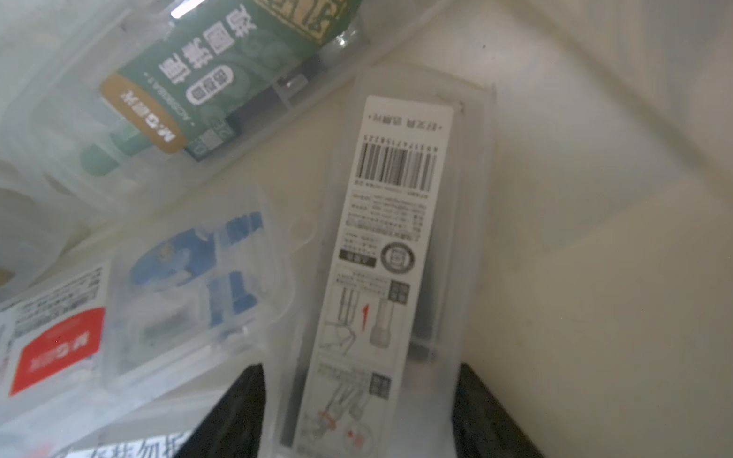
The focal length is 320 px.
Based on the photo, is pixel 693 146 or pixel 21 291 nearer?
pixel 693 146

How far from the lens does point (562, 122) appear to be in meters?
0.102

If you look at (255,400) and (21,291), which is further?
(21,291)

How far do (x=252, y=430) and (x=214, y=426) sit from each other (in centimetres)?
2.3

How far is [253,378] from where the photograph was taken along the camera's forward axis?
88 mm

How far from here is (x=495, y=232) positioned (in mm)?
103

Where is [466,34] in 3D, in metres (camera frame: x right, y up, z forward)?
(0.035, 0.064, 0.108)

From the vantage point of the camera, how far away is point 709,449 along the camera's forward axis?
9.3cm

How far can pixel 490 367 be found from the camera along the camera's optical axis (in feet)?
0.327

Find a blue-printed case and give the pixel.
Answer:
[199, 279]

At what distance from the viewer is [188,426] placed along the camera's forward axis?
10.5 centimetres

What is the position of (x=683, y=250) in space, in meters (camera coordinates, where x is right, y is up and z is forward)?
(0.090, -0.005, 0.097)

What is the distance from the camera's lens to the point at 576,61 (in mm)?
104

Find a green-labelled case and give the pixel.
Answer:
(233, 56)

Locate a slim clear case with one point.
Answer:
[395,242]

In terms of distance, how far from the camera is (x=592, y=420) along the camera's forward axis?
0.096 metres

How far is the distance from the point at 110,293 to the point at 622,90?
0.600 ft

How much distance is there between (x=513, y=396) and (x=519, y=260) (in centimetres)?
3.7

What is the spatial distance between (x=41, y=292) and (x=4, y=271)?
0.023m
